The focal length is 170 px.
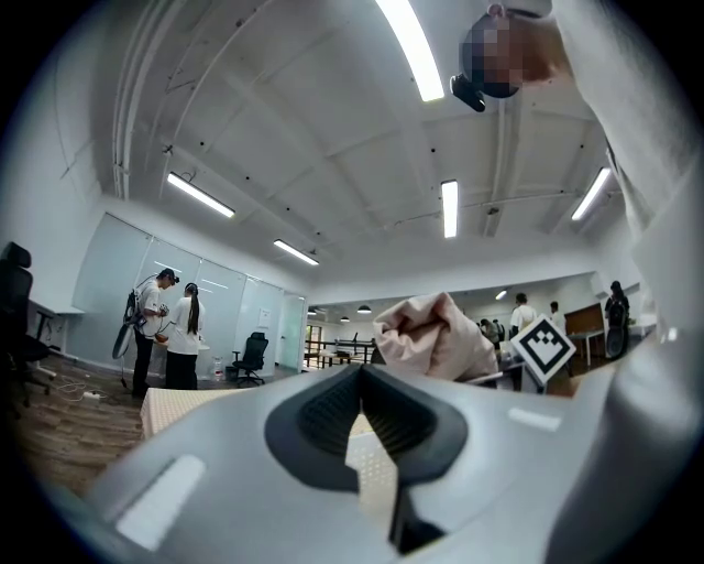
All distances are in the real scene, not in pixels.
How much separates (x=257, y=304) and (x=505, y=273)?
551.7cm

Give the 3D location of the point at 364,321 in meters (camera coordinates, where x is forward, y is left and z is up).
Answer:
(5.124, -0.297, -1.275)

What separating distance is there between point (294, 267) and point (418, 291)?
3.428m

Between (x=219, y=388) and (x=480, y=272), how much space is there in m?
5.517

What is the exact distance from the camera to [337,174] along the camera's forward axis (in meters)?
2.482

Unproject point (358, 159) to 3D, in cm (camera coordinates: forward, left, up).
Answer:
(224.0, -4.3, 189.3)

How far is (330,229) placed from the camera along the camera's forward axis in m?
3.960

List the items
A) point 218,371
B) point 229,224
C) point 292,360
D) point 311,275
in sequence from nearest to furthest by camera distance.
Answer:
point 218,371 < point 229,224 < point 292,360 < point 311,275

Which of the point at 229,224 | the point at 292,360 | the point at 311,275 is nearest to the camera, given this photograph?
the point at 229,224

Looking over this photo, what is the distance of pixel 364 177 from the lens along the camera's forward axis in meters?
2.569

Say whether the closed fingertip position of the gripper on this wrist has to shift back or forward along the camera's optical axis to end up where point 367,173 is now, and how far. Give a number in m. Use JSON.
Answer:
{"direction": "forward", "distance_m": 2.378}

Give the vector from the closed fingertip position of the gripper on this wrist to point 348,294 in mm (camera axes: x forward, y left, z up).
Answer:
(4283, 197, -320)

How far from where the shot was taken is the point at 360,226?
3.819 m

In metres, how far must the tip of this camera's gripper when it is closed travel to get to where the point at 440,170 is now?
3.055

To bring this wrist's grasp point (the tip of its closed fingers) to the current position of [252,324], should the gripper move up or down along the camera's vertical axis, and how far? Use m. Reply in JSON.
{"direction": "down", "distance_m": 0.915}

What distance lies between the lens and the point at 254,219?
11.035ft

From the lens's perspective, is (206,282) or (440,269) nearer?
(206,282)

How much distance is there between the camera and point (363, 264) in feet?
14.622

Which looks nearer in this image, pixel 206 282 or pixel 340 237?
pixel 206 282

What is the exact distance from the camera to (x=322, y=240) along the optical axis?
4286mm

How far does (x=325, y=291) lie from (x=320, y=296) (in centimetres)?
21.1

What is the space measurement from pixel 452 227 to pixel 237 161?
12.041 feet

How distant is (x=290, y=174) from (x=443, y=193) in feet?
7.929

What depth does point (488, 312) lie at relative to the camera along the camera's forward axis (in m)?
4.309

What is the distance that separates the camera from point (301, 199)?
9.921 ft

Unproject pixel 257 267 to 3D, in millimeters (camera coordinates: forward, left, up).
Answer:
(3629, 2330, 326)

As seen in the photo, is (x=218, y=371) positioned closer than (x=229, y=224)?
Yes
